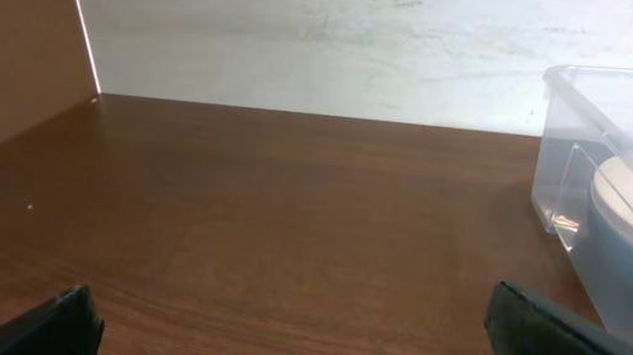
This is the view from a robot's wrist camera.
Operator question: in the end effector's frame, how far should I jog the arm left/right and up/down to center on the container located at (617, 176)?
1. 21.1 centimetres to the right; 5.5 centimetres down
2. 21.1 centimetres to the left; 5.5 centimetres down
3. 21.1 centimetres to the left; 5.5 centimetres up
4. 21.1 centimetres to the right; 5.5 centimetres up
1.
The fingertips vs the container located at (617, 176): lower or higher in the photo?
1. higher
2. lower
2.
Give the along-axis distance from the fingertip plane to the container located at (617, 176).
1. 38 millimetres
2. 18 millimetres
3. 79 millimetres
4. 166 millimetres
4.
